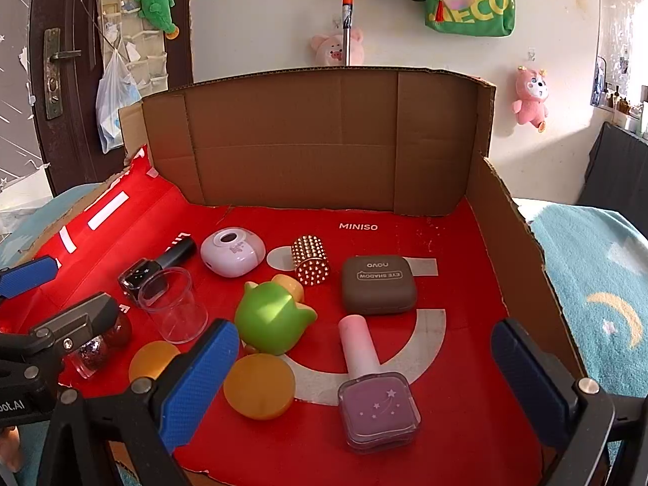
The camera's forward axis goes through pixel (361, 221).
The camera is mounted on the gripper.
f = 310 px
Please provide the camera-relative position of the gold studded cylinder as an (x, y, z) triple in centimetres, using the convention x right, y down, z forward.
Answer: (-3.7, 2.2, 21.3)
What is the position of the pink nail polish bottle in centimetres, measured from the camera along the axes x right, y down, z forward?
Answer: (0.8, 8.0, 11.9)
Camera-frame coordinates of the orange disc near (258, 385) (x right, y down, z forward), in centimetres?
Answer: (-5.1, 7.4, 13.0)
